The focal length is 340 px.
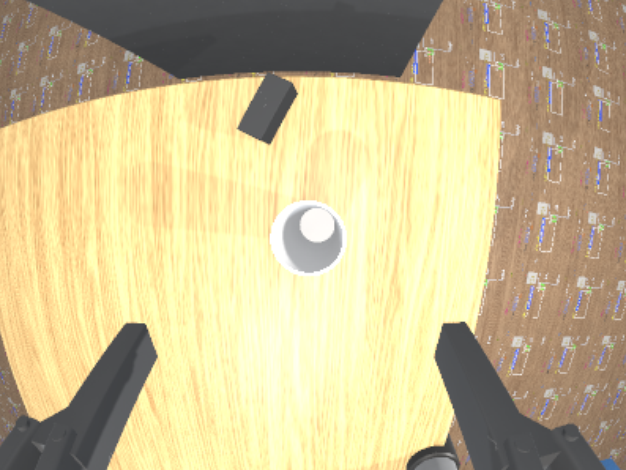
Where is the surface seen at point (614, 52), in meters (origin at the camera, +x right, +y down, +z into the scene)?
(1.490, -1.011, 1.068)

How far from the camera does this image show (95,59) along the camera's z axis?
1309 mm

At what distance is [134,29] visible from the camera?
763mm

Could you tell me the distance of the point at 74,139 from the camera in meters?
0.41

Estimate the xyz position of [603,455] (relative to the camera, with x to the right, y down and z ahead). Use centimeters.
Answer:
(206.2, 147.9, 137.6)

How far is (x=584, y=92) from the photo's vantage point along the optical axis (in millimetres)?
1132

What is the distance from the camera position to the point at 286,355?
1.408ft

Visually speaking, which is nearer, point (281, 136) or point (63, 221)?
point (281, 136)

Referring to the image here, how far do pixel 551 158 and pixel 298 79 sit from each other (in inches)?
52.78

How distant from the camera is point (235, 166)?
1.309 ft

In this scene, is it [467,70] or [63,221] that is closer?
[63,221]

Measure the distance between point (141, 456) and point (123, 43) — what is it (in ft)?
3.66

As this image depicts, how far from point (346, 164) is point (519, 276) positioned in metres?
1.27

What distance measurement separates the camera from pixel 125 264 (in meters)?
0.43

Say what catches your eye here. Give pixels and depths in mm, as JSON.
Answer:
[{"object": "box", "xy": [268, 108], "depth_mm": 339}, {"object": "cup", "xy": [308, 238], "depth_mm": 400}]

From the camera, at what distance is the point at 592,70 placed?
43.58 inches

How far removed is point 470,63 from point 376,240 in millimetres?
1214
